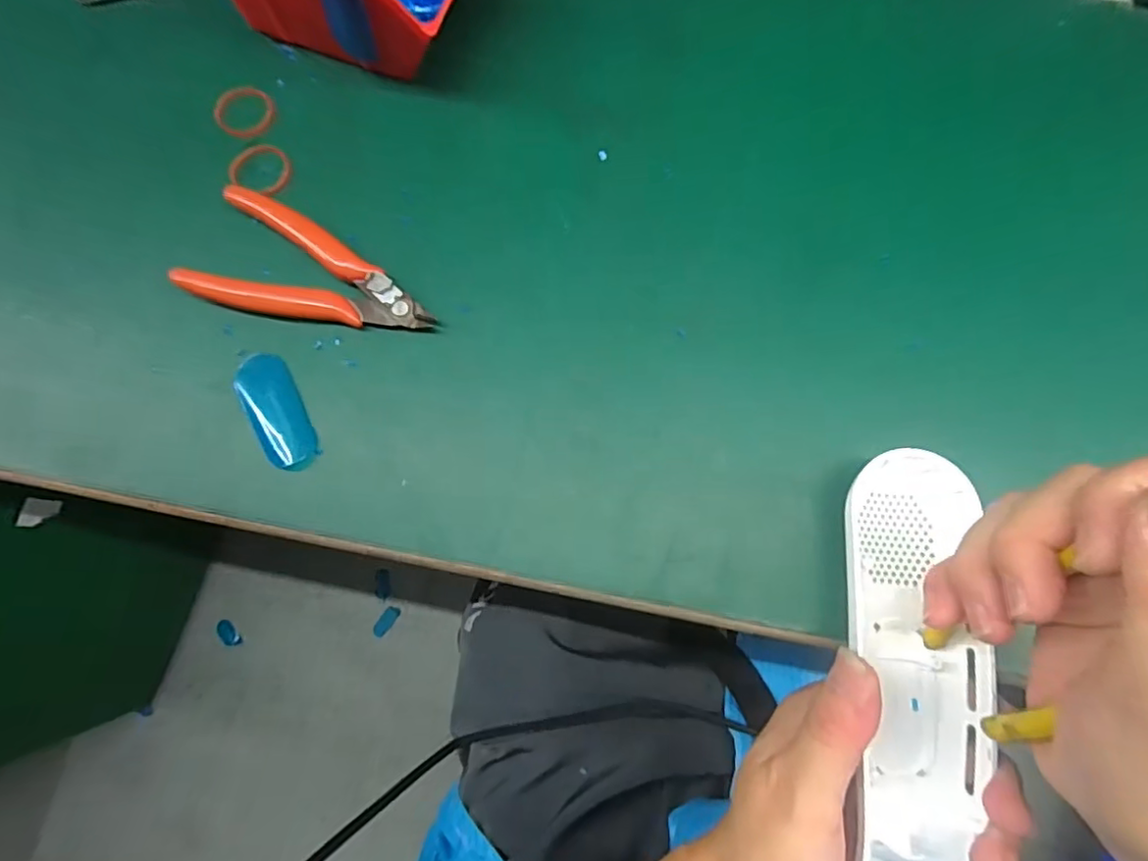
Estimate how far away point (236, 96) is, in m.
0.296
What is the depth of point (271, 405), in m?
0.263
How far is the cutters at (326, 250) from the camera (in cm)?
26.9
